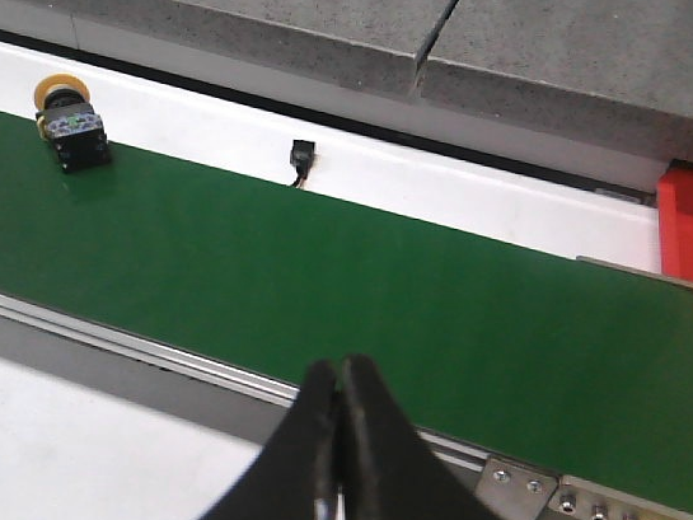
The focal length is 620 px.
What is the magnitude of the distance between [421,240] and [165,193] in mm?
171

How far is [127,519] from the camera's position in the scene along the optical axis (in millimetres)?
338

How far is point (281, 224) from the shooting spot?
401 millimetres

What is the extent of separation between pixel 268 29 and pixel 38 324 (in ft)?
1.047

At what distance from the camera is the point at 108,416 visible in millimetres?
378

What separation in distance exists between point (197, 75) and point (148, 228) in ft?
0.929

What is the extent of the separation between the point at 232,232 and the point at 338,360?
0.116 meters

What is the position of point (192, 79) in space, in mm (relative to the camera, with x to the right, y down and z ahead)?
(-155, -182, 626)

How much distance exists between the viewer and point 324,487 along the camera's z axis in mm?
77

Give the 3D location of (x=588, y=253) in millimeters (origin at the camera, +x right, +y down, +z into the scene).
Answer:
(192, -5, 504)

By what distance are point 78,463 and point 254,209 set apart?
181 millimetres

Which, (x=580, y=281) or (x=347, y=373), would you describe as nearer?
(x=347, y=373)

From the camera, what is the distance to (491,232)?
0.512 meters

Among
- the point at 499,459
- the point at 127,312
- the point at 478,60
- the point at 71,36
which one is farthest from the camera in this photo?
the point at 71,36

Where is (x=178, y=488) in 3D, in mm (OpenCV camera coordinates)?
(-92, 126, 351)

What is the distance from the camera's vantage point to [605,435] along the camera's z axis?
1.031 ft

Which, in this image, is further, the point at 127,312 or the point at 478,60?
the point at 478,60

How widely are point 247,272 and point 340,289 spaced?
56 mm

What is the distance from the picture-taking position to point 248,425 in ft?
1.177

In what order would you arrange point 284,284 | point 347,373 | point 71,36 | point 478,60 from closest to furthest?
point 347,373, point 284,284, point 478,60, point 71,36

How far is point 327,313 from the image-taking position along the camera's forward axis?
354 mm

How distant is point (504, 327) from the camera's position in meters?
0.356

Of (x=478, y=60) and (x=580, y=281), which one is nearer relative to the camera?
(x=580, y=281)
